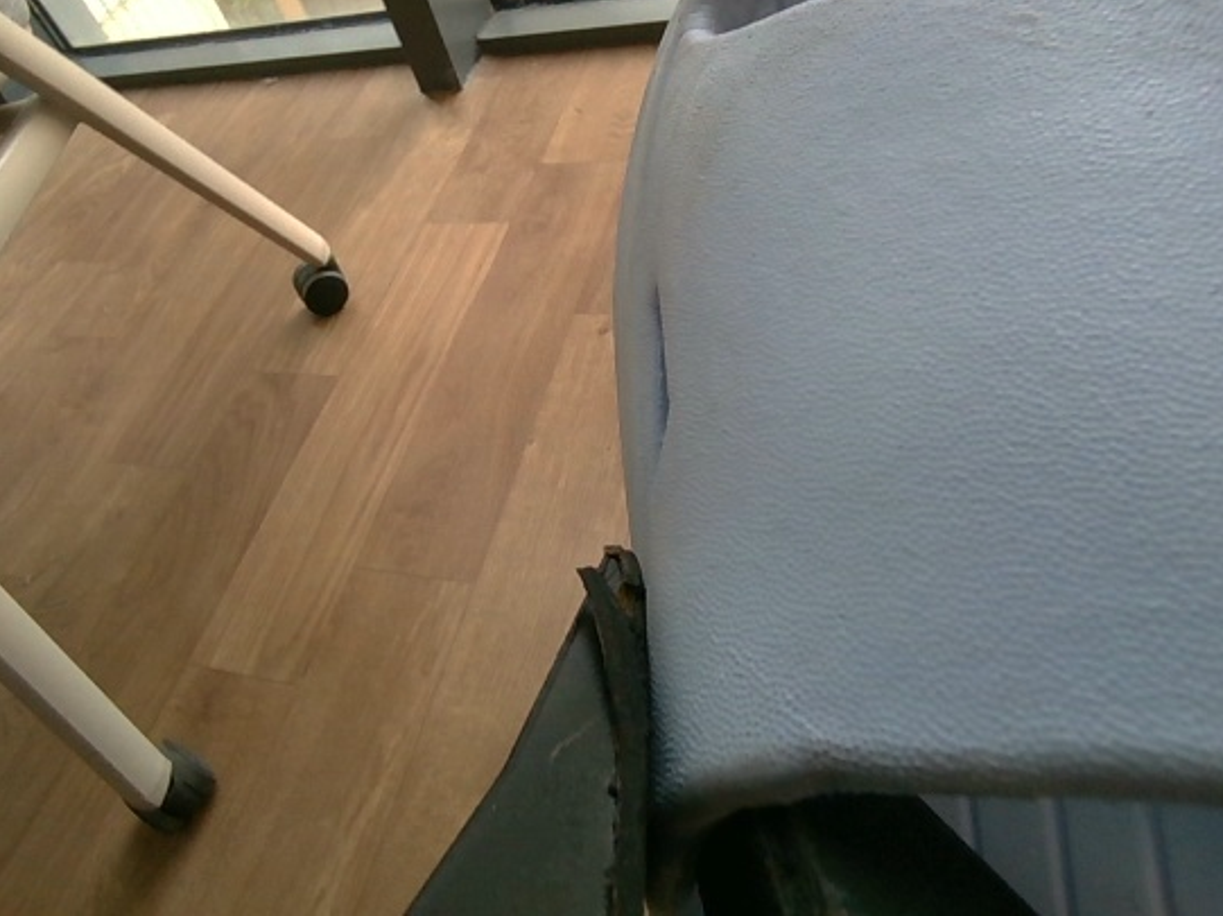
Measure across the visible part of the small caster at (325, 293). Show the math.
Physical size ~ 5.8 cm
Endpoints: (310, 263), (336, 314)
Apparent size = sqrt((336 - 310)**2 + (314 - 263)**2) = 57 px
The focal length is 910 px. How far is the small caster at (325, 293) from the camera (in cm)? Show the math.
Distance from the camera = focal length * physical size / apparent size = 910 * 5.8 / 57 = 92.6 cm
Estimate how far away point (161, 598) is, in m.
0.77
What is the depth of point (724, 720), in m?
0.07
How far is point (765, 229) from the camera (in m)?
0.08
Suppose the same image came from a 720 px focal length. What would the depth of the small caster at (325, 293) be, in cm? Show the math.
Distance from the camera = focal length * physical size / apparent size = 720 * 5.8 / 57 = 73.3 cm
